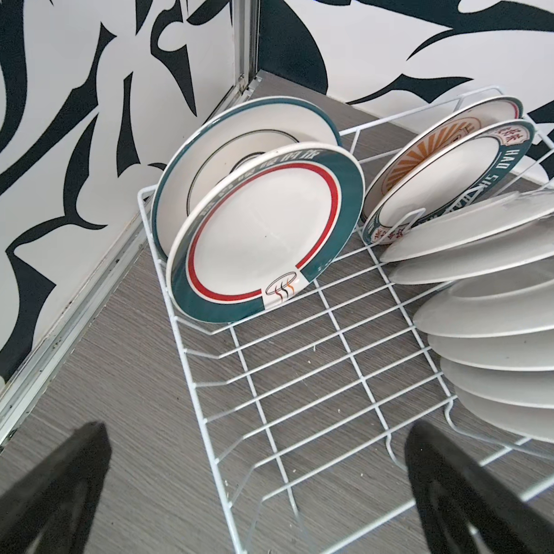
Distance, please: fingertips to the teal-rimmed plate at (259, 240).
The gap is 21.9 centimeters.

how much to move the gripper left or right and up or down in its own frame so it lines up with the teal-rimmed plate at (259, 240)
Go 0.9 centimeters right and 2.7 centimeters down.

